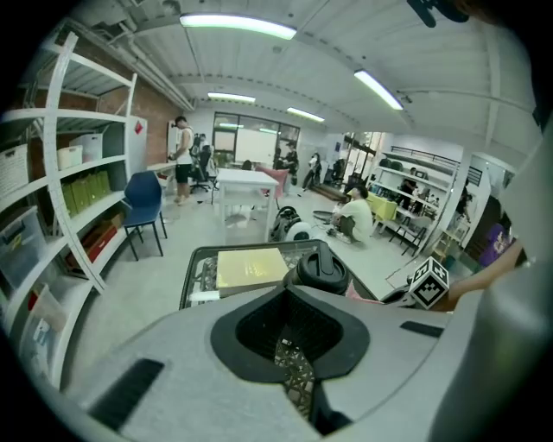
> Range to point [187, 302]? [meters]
0.291 m, roughly.
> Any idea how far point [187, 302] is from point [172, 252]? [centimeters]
About 131.1 cm apart.
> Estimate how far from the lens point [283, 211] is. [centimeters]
I'd estimate 166.1 cm.
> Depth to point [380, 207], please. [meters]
It's roughly 2.102 m from the lens.
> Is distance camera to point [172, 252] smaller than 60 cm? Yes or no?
no
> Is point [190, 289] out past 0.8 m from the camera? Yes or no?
no
